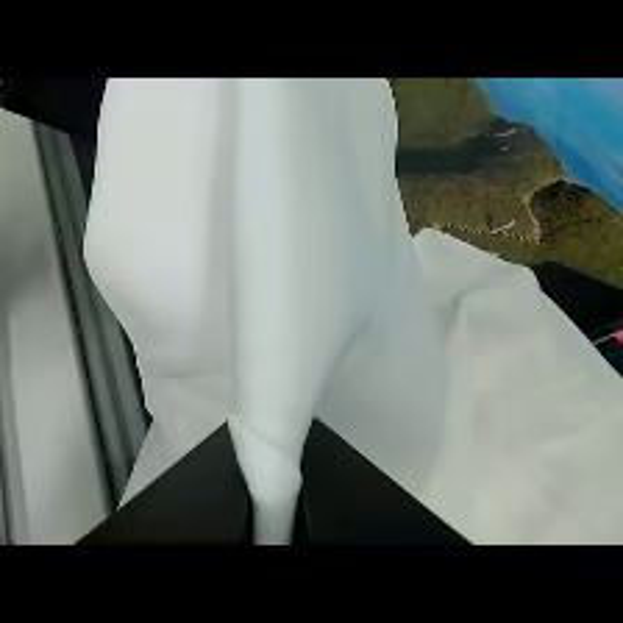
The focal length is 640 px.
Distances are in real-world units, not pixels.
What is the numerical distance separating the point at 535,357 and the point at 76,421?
1.248ft

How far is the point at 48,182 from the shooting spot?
0.784 meters

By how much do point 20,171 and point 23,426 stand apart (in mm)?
397

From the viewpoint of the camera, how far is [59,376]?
59.5cm

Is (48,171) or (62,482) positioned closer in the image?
(62,482)

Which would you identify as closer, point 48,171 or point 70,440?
point 70,440

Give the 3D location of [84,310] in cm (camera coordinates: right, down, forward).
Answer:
(-18.5, -3.6, 63.7)

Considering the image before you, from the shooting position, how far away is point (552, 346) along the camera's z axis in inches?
18.28

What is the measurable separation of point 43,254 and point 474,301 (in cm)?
46.4

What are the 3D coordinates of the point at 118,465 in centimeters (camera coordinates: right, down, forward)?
(-12.5, 9.9, 52.5)

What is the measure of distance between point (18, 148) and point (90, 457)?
20.05 inches

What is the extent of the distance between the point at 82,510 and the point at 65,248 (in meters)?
0.313

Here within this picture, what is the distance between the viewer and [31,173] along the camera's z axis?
0.804 m

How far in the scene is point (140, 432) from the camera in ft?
1.764

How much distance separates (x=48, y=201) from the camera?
75.7cm

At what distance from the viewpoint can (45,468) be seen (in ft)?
1.770

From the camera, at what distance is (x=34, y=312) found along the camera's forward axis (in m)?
0.653

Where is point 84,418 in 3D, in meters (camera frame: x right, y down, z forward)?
(-0.163, 0.064, 0.560)

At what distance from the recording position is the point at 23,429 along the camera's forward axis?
570 mm

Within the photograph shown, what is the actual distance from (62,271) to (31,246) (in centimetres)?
6.9
